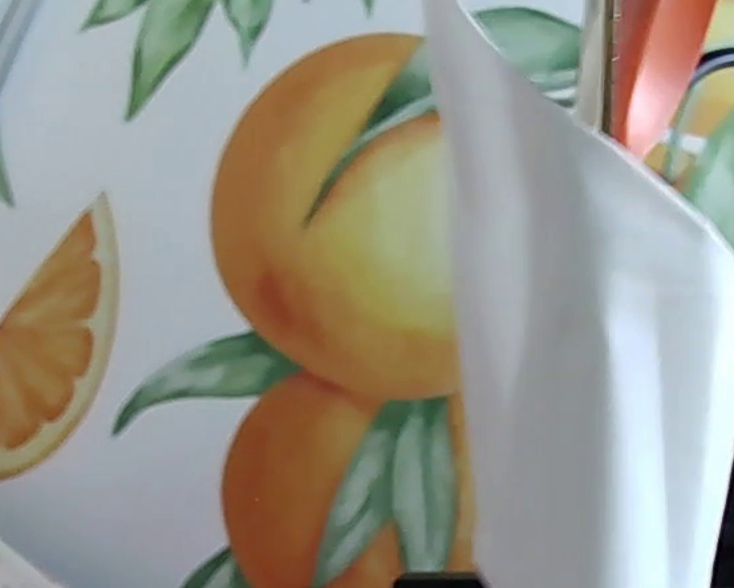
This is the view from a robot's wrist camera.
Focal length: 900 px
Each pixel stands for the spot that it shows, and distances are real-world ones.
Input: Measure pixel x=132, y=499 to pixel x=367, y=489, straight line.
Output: About 227 millimeters.
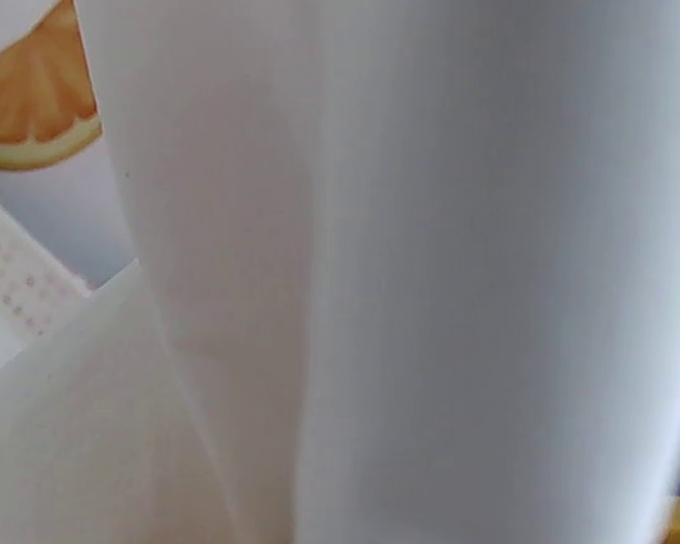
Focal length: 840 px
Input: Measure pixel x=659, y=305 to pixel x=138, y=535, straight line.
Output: About 77 millimeters.
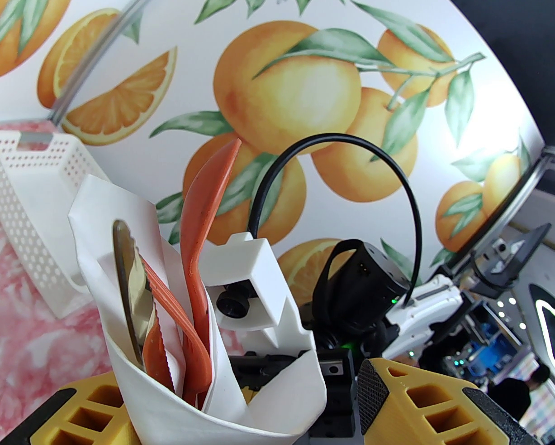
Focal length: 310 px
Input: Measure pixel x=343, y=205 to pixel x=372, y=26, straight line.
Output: About 417 millimeters.
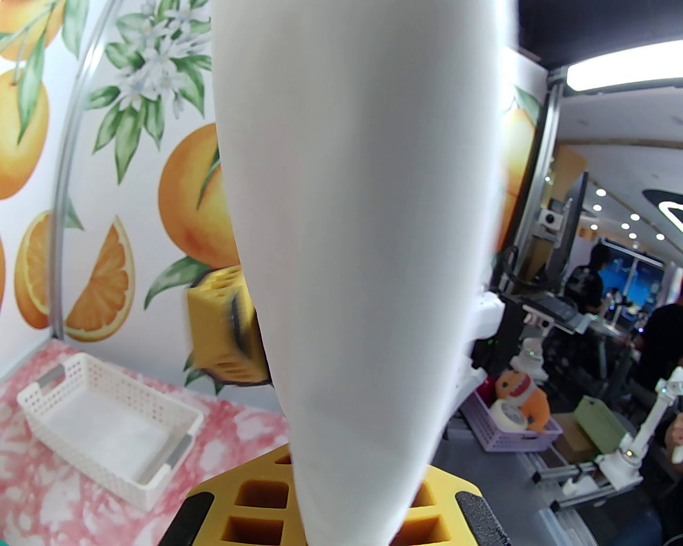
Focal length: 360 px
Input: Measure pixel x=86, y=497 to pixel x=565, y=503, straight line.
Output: About 938 millimeters.
